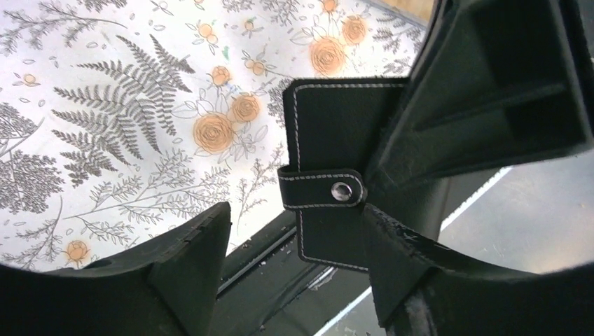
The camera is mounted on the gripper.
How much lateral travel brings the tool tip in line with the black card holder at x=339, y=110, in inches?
0.8 in right

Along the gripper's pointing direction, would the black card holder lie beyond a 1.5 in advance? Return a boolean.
false

